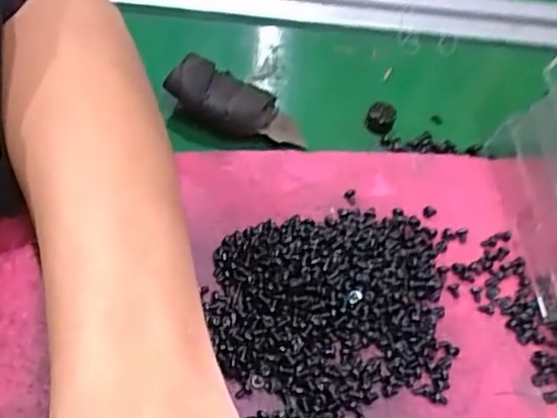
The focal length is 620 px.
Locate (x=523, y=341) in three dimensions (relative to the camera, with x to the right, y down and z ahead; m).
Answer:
(0.099, 0.055, 0.267)

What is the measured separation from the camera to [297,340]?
0.241 m

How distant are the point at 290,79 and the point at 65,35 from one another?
139 millimetres

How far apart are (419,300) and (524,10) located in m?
0.231

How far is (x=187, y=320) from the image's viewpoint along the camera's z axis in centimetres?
17.7

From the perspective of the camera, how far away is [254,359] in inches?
9.22

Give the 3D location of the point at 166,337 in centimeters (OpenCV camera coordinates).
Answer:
(-3.1, 3.5, 16.6)

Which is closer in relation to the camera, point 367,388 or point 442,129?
point 367,388

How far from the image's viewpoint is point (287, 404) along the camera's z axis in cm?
23.2

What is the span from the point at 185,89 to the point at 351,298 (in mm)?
129

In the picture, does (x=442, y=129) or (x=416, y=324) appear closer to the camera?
(x=416, y=324)

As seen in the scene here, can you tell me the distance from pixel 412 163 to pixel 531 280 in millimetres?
74

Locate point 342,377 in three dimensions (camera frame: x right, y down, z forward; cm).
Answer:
(2.5, 6.5, 24.1)

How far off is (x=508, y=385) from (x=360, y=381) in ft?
0.198

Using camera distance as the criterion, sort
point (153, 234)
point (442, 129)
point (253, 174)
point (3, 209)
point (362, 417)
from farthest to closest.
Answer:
point (442, 129) → point (253, 174) → point (3, 209) → point (362, 417) → point (153, 234)

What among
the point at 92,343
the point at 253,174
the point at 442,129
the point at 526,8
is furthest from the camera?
the point at 526,8

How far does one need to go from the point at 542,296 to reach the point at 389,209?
0.241 ft

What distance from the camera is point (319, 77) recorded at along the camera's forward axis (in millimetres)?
366

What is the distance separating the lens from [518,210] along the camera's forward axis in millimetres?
305

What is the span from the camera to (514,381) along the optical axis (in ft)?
0.839

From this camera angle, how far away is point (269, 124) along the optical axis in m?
0.314

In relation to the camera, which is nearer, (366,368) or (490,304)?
(366,368)

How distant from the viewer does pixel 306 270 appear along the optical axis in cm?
25.3
